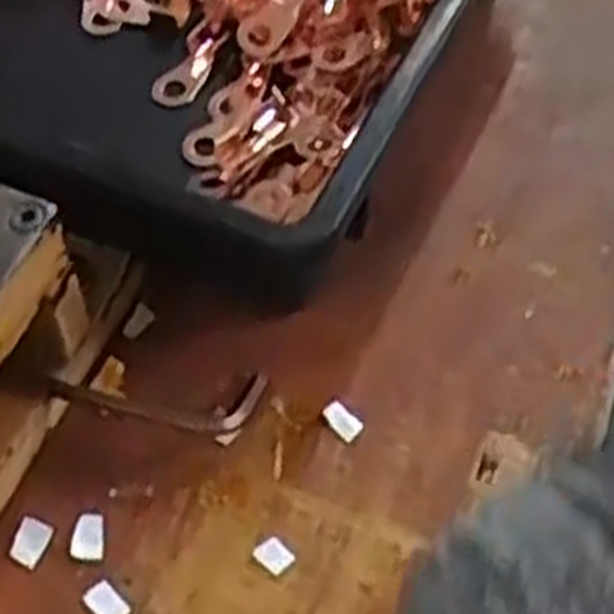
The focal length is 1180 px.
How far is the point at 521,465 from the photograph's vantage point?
1.331 feet

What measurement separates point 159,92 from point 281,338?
0.135 metres

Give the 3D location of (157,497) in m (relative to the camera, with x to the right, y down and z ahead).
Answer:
(-0.050, 0.062, 0.401)

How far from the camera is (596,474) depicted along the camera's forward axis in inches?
10.82

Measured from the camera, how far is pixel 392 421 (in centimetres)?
41.8

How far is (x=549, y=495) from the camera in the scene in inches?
10.89

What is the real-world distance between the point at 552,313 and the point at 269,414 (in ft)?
0.362

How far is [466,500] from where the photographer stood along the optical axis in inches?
15.90

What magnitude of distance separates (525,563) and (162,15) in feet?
1.094

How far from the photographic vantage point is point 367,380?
1.384 feet

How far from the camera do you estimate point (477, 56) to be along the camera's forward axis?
1.676 feet

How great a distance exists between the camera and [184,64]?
0.507 metres

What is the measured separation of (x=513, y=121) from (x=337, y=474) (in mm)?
193

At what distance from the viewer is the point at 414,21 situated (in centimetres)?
47.9

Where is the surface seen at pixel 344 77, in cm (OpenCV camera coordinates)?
(1.6, -9.4, 48.1)

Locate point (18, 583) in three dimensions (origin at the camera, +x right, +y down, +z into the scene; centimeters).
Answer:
(-9.2, 8.7, 38.6)

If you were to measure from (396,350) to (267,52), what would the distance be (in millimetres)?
147
